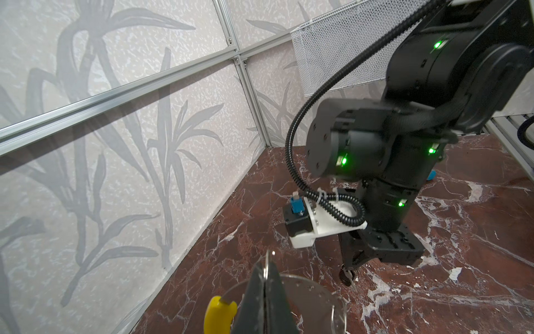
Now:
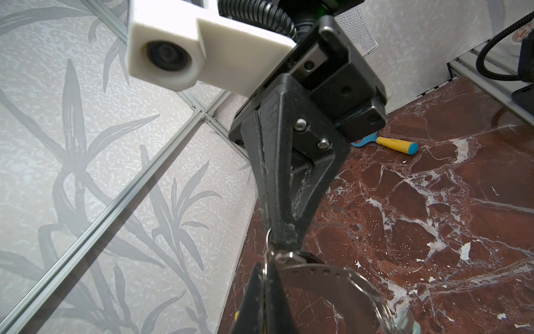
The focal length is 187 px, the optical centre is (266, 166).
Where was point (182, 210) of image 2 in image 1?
[183, 136]
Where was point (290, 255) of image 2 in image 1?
moved
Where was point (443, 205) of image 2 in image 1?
[444, 231]
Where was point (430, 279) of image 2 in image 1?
[416, 285]
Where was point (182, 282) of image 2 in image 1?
[160, 205]
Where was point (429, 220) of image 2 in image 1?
[427, 238]
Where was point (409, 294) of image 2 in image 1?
[391, 291]
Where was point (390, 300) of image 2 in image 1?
[371, 290]
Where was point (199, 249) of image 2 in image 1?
[186, 182]
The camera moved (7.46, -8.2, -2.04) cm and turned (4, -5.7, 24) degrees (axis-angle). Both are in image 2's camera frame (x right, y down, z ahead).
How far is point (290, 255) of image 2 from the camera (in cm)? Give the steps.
Same point in image 1: it moved, so can't triangulate
Depth ≈ 9.5 cm
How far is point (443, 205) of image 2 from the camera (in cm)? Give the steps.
Same point in image 1: (444, 231)
Lens distortion: small
With the camera's turn undone = (444, 231) rotated by (-4, 5.7, -24) degrees = (502, 161)
Shift in x = 502 - 443 = 59 px
Pixels from centre = 502 - 266 = 236 px
Depth = (focal length × move right - pixels from centre × move ahead) / shift = (187 × 7.46 - 236 × (-2.04)) / 59 = (1395.02 - (-481.44)) / 59 = 1876.46 / 59 = 31.8 cm
